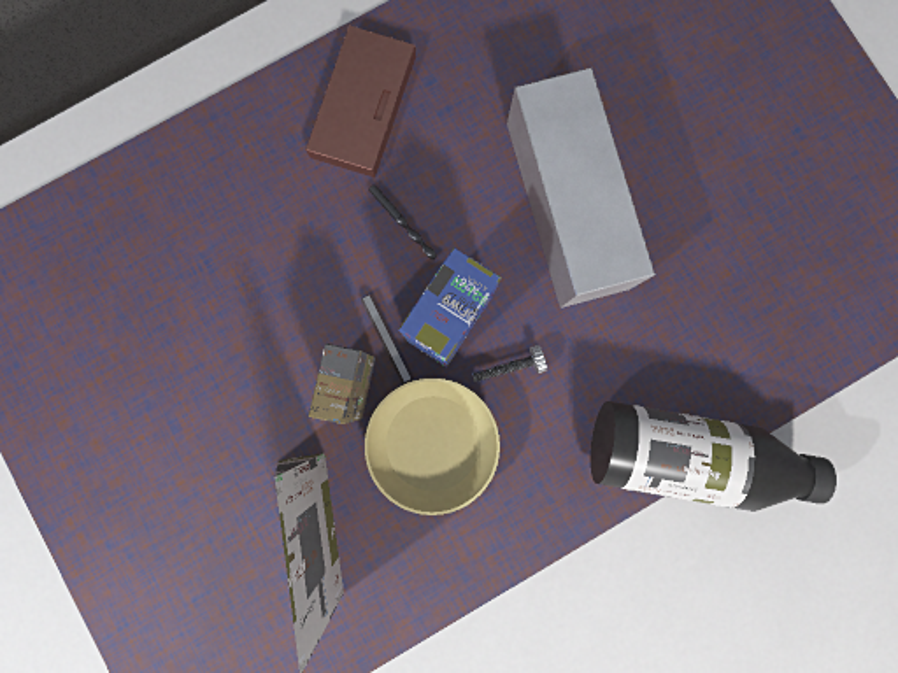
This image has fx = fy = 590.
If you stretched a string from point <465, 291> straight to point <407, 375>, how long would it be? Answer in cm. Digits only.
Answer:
9.5
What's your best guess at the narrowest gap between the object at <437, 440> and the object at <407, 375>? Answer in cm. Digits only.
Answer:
0.8
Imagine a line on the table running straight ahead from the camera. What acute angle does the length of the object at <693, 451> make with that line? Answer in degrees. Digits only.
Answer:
81
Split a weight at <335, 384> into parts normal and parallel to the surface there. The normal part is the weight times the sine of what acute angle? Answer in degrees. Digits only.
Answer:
90
